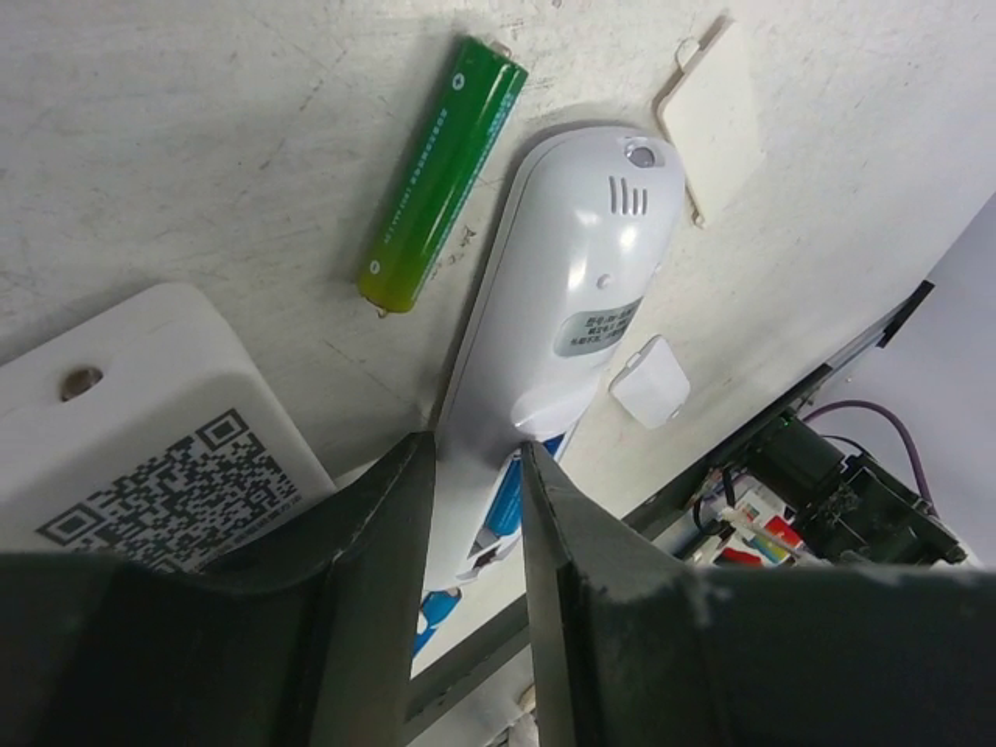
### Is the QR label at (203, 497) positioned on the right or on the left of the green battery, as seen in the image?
left

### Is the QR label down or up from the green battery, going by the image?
down

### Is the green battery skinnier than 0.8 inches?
Yes

